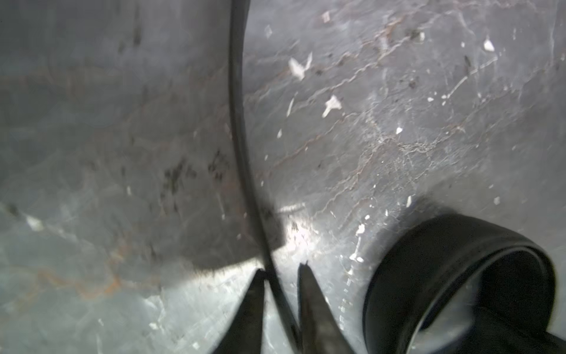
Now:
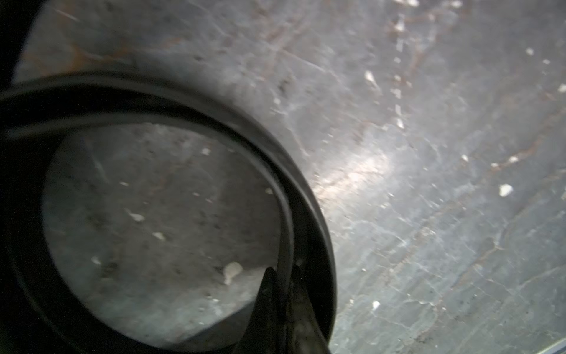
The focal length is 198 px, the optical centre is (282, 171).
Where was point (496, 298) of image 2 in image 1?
out of view
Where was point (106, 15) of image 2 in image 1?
[145, 265]
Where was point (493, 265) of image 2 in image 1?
out of view
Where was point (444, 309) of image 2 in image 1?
out of view
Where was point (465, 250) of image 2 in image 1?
out of view
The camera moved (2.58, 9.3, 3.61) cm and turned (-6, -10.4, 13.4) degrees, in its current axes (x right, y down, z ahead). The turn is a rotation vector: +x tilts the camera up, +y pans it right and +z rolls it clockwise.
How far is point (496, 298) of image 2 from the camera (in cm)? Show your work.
Same point in image 1: out of view, so can't triangulate
Depth by eye ≈ 13.3 cm
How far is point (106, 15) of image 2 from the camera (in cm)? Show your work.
Same point in image 1: (145, 265)
Lens distortion: small, but non-square pixels can throw off triangulation
Depth by eye ≈ 6.9 cm
